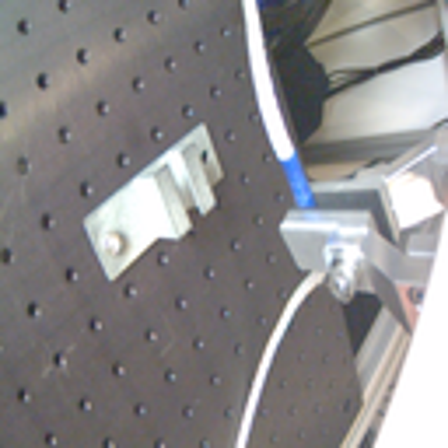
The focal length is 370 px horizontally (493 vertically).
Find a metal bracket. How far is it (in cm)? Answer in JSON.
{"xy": [155, 204], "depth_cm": 19.6}
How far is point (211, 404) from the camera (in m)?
0.243
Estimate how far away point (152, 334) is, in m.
0.217
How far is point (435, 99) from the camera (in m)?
0.815
